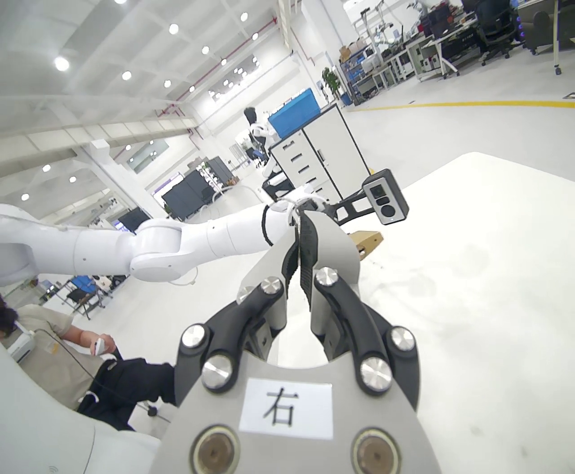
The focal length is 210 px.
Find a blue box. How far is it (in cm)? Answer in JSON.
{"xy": [293, 112], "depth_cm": 188.4}
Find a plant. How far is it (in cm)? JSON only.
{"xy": [331, 81], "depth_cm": 568.6}
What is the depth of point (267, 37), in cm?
564.5
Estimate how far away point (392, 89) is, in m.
5.521
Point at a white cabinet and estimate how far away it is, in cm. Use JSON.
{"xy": [324, 152], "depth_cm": 199.6}
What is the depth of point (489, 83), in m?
2.425
